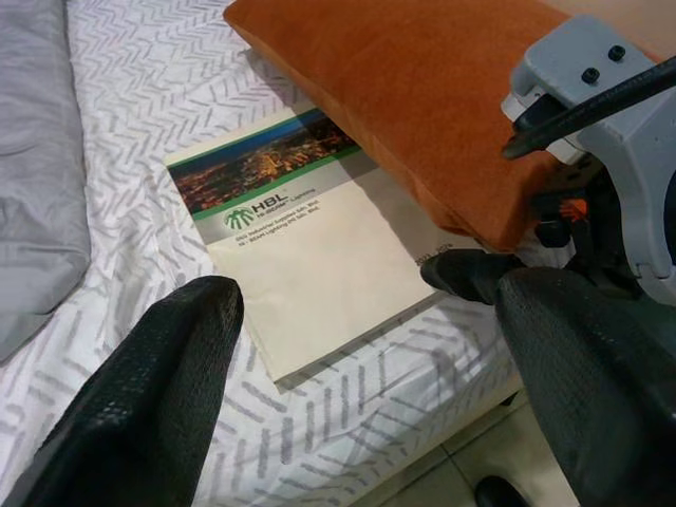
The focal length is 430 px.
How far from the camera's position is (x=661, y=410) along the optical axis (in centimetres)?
5.5

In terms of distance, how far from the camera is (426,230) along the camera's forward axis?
1.208ft

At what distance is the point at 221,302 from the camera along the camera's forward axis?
8.8 cm

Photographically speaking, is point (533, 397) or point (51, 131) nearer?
point (533, 397)

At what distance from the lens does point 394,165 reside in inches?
11.81

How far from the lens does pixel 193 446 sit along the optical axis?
7.4 centimetres

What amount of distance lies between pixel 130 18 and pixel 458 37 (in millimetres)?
592

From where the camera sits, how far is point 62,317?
1.109 feet

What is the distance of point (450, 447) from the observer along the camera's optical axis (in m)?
0.707

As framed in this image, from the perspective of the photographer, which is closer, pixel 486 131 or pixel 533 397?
pixel 533 397

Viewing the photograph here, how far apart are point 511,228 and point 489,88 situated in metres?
0.109

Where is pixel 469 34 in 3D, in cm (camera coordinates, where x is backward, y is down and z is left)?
(-32.8, -17.2, -9.9)

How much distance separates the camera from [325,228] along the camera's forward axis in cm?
37.5

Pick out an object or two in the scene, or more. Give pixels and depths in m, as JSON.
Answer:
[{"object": "booklet", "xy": [305, 254], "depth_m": 0.361}]

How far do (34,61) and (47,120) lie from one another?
0.149 m

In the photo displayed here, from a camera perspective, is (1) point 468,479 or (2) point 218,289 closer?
(2) point 218,289

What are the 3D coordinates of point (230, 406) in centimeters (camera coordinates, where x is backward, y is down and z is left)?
(-29.9, 10.7, 7.9)

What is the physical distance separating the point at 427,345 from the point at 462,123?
6.50 inches
